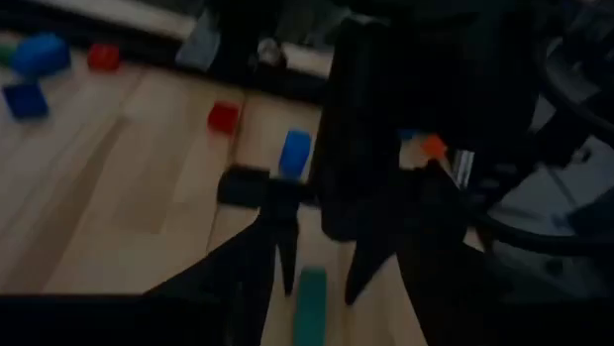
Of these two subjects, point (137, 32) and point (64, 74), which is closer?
point (64, 74)

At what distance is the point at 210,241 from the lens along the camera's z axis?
1.023ft

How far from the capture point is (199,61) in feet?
1.553

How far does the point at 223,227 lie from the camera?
1.068ft

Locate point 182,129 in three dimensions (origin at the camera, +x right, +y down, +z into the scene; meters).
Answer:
(-0.156, -0.055, 0.404)

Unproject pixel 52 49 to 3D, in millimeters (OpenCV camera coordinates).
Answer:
(-313, -153, 397)

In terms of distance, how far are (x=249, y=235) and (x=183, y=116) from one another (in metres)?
0.374

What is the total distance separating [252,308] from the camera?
0.076m

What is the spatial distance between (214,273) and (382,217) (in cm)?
12.5

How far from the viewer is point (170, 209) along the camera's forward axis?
323 millimetres

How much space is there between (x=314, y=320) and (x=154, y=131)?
0.285 meters

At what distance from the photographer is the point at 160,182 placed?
34.2 cm

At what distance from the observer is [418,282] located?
0.289 ft

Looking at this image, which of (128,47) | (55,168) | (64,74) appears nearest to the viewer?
(55,168)

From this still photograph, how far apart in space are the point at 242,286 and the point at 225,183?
0.160 meters

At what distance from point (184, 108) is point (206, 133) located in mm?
54

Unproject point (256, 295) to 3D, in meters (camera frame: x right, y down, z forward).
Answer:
(-0.012, 0.031, 0.079)

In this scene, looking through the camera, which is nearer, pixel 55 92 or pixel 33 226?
pixel 33 226

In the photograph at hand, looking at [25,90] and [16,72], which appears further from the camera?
[16,72]

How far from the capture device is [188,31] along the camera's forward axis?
559 mm

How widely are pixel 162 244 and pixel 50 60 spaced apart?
29.1 cm

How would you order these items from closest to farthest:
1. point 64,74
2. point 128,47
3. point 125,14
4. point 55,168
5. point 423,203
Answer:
point 423,203
point 55,168
point 64,74
point 128,47
point 125,14

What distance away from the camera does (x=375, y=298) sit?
1.042 feet
